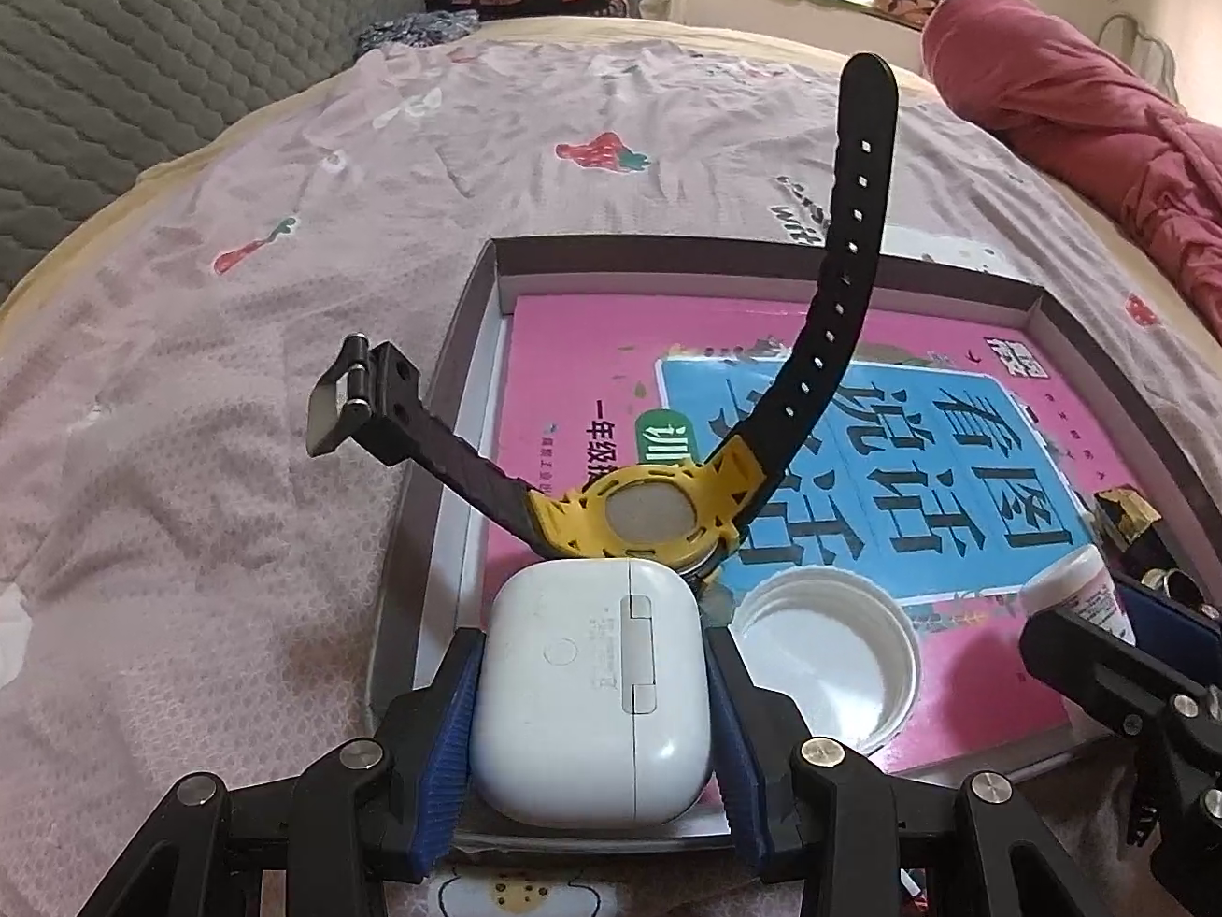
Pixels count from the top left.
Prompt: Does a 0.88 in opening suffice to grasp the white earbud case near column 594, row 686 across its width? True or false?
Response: False

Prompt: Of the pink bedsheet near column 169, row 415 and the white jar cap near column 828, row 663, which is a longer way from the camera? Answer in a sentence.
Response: Comparing the pink bedsheet near column 169, row 415 with the white jar cap near column 828, row 663, the object at greater depth is the pink bedsheet.

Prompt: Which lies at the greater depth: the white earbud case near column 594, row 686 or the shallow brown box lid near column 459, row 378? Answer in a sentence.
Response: From the camera's viewpoint, the farther of the white earbud case near column 594, row 686 and the shallow brown box lid near column 459, row 378 is the shallow brown box lid.

